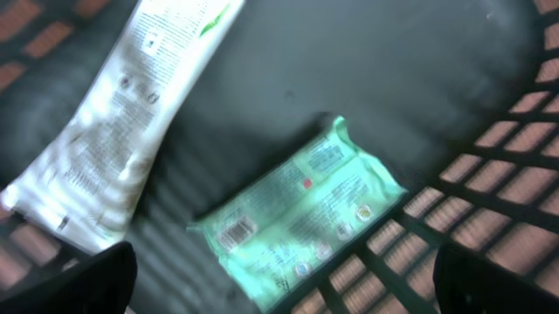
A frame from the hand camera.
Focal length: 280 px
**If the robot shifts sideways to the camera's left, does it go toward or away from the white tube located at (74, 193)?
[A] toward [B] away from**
[A]

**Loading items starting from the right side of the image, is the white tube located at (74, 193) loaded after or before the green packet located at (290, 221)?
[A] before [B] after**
[B]

